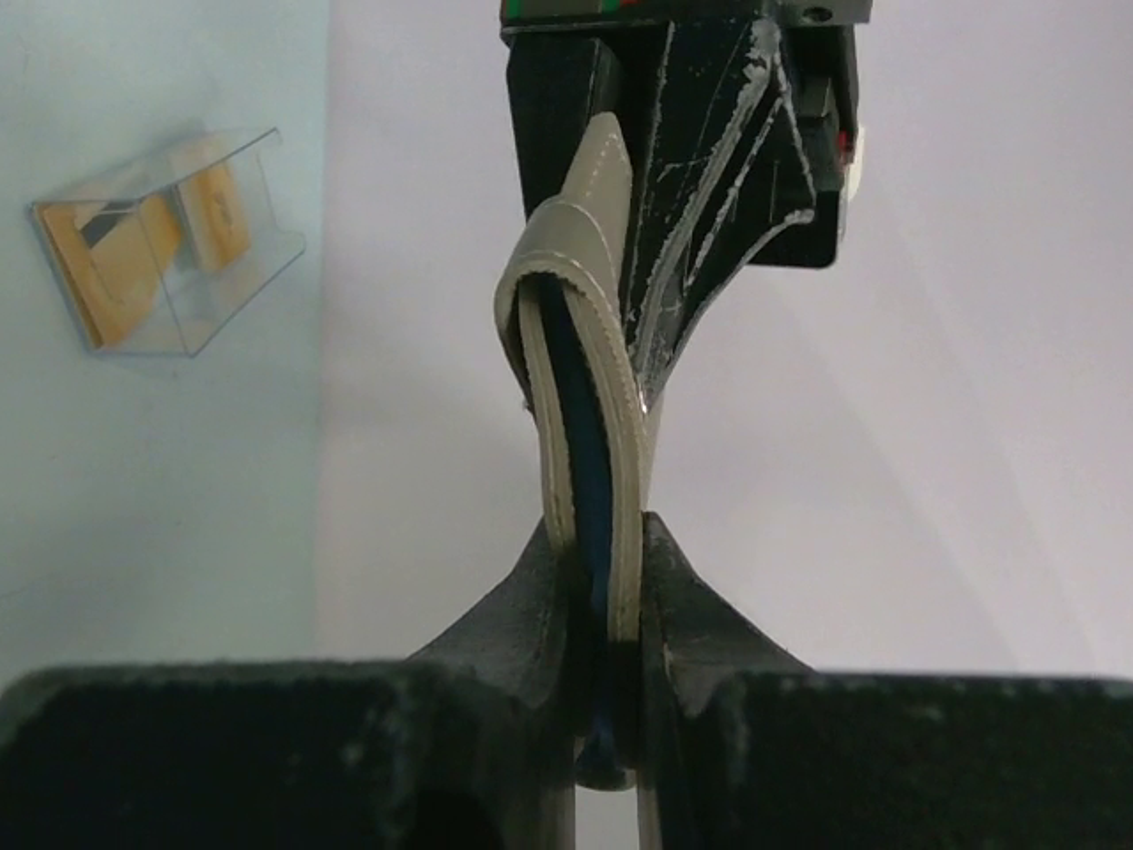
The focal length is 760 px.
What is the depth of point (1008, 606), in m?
0.737
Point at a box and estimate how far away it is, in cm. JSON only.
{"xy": [167, 239], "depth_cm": 51.5}
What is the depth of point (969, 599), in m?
0.737
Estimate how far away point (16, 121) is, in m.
0.391
